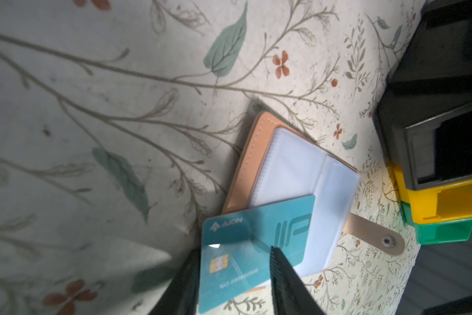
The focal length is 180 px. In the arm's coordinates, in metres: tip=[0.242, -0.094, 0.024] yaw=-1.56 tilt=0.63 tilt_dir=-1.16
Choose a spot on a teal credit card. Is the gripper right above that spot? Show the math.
Teal credit card: at (256, 229)
Spot straight below the gripper: (230, 253)
Error right in the image: about 0.018 m
Error up in the image: about 0.008 m
Image right, in the arm's axes = (cos(yaw), sin(yaw)) = (cos(-1.56), sin(-1.56)) = (0.011, -1.000)
Image up, in the arm's axes = (-sin(yaw), cos(yaw)) = (1.000, 0.011)
Move = error right * image right + error up * image up = 0.018 * (0.011, -1.000) + 0.008 * (1.000, 0.011) = (0.008, -0.018) m
New position = tip + move = (0.242, -0.094) + (0.008, -0.018) = (0.250, -0.112) m
Distance to move = sqrt(0.008^2 + (-0.018)^2) = 0.01970 m
Lined up (within 0.02 m)? 0.01970 < 0.02, so yes
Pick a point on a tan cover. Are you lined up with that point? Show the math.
Tan cover: at (245, 163)
Spot straight below the gripper: (230, 253)
Error right in the image: about 0.010 m
Error up in the image: about 0.046 m
Image right, in the arm's axes = (cos(yaw), sin(yaw)) = (cos(-1.56), sin(-1.56)) = (0.011, -1.000)
Image up, in the arm's axes = (-sin(yaw), cos(yaw)) = (1.000, 0.011)
Move = error right * image right + error up * image up = 0.010 * (0.011, -1.000) + 0.046 * (1.000, 0.011) = (0.046, -0.009) m
New position = tip + move = (0.242, -0.094) + (0.046, -0.009) = (0.288, -0.103) m
Distance to move = sqrt(0.046^2 + (-0.009)^2) = 0.047 m
Lined up (within 0.02 m)? 0.047 >= 0.02, so no
